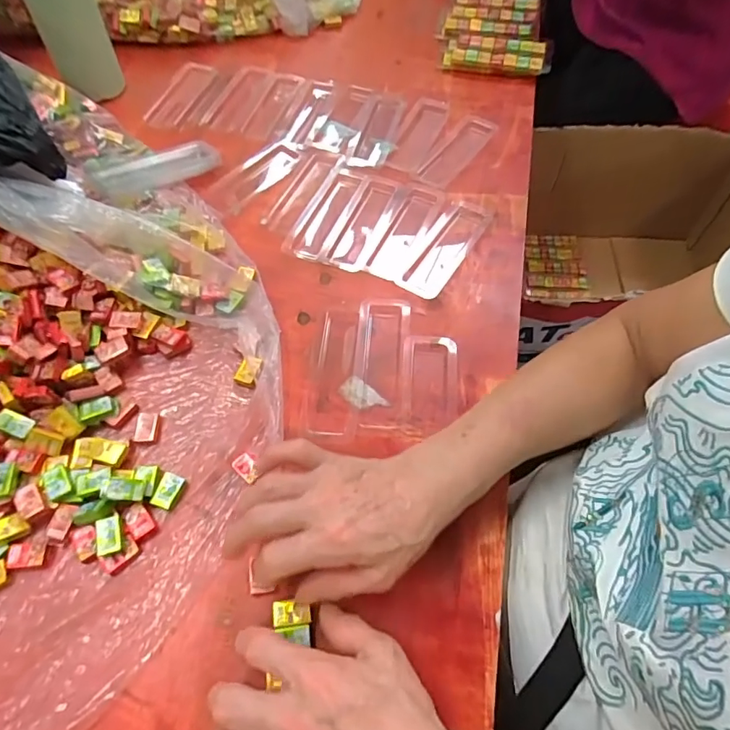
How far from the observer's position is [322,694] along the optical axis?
0.873 ft

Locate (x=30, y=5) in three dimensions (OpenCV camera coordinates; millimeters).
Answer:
(-371, -400, 572)

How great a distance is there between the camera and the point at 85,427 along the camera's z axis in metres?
0.409

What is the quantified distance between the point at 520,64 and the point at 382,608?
0.675 metres

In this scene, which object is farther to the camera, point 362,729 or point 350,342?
point 350,342

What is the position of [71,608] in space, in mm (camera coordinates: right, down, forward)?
(-202, 168, 348)

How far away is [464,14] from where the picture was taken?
28.05 inches

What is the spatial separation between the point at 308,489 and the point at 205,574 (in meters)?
0.111

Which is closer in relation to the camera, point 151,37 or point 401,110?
point 401,110

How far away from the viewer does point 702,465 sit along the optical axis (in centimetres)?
24.5

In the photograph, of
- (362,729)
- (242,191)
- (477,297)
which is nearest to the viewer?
(362,729)

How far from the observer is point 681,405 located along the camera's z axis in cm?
26.6

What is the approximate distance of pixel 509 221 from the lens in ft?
1.753

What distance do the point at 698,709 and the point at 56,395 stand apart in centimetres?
45.1

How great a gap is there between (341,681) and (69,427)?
0.287 m

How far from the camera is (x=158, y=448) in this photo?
1.338ft

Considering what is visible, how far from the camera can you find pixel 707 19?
2.917 feet

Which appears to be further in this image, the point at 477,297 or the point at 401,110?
the point at 401,110

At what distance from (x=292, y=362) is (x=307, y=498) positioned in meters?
0.164

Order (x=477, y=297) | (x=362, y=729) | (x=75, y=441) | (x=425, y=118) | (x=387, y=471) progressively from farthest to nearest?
(x=425, y=118), (x=477, y=297), (x=75, y=441), (x=387, y=471), (x=362, y=729)

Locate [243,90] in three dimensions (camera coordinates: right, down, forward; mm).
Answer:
(-156, -353, 655)

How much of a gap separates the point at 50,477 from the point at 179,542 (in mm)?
110

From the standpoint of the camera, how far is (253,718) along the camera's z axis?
0.267m
